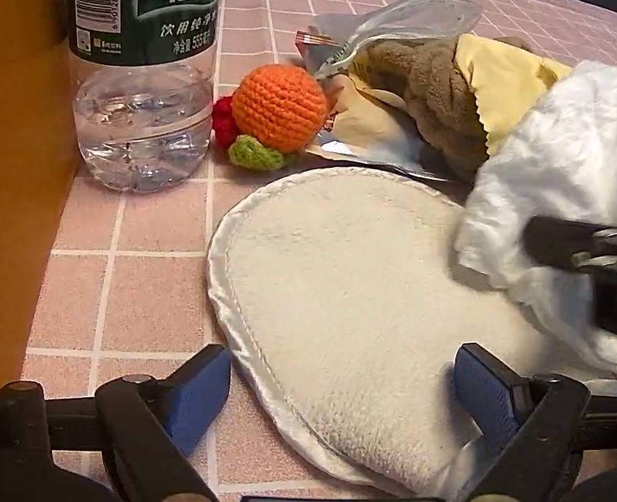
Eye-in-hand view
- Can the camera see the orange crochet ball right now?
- Yep.
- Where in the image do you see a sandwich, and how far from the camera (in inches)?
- I can't see the sandwich here.
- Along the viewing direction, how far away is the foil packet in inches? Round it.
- Roughly 10 inches.
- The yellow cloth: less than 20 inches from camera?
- Yep.
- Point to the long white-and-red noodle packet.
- I don't see any long white-and-red noodle packet in this image.
